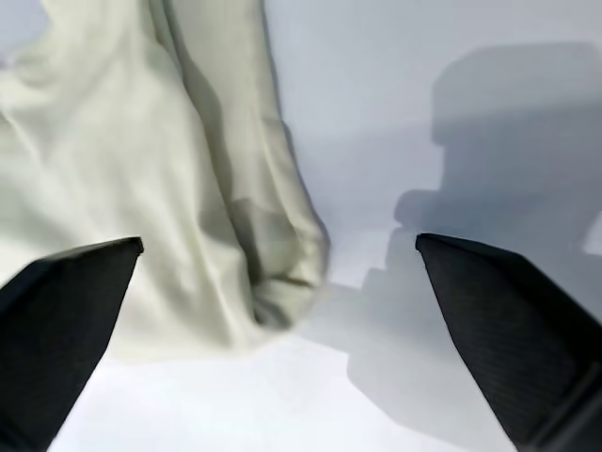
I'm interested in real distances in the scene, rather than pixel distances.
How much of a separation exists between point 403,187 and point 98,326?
10.5cm

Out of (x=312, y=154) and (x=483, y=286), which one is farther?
(x=312, y=154)

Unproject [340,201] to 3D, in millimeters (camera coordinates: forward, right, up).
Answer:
(111, 15, 15)

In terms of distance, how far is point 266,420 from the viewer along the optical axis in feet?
0.45

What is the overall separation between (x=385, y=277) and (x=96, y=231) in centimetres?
13.7

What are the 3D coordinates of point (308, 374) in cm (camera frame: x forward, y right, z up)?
(12.5, 0.3, -5.9)

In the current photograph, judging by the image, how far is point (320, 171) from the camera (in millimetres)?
113

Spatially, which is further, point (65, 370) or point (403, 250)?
point (403, 250)

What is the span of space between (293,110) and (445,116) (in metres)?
0.06

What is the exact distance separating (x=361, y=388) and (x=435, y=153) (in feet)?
0.31

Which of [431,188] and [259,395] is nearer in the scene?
[431,188]

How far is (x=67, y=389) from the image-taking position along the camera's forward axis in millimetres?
66

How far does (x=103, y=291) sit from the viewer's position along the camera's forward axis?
82 millimetres

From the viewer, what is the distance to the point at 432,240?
91 millimetres

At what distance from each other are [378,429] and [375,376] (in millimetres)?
22

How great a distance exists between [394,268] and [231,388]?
0.328ft

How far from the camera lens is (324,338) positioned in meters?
0.12

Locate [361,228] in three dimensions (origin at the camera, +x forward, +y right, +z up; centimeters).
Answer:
(11.0, 2.3, 0.5)

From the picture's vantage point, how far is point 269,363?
13.1 cm

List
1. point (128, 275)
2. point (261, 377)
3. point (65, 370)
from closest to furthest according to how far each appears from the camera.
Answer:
point (65, 370), point (128, 275), point (261, 377)

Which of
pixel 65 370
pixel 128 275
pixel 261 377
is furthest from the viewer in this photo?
pixel 261 377

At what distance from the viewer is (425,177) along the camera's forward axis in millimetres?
100

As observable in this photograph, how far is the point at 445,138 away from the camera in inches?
3.78
